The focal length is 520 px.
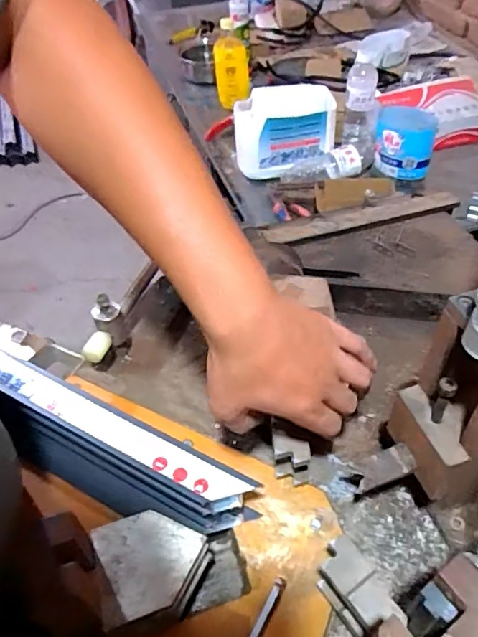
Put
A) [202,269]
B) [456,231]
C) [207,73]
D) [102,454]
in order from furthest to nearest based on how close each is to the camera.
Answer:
[207,73], [456,231], [102,454], [202,269]

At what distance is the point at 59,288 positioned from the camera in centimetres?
224.6

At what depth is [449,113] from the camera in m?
1.157

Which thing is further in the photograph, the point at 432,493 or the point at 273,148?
the point at 273,148

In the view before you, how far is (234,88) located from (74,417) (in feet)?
3.877

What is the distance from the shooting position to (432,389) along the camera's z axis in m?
0.405

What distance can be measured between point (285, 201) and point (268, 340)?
0.754m

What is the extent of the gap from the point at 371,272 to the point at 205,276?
1.132 feet

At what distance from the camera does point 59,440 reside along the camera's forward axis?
511mm

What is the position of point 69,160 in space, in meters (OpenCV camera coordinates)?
(-0.109, -0.104, 0.341)

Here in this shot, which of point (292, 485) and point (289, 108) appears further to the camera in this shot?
point (289, 108)

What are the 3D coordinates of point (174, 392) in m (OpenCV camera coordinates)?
(-0.069, 0.079, 0.575)

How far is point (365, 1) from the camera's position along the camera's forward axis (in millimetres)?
1991

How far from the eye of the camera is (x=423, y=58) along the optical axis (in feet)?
5.393

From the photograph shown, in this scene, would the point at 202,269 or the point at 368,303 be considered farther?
the point at 368,303

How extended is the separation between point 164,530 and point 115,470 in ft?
0.325

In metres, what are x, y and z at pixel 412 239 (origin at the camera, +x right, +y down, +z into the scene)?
(0.233, -0.106, 0.673)

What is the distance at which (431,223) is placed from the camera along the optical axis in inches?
27.44

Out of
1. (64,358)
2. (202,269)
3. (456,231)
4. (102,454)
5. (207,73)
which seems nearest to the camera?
(202,269)

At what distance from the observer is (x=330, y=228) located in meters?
0.676

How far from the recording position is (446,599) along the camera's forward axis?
30.6 centimetres

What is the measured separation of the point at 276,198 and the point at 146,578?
81.8 cm

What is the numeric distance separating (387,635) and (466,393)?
184 mm
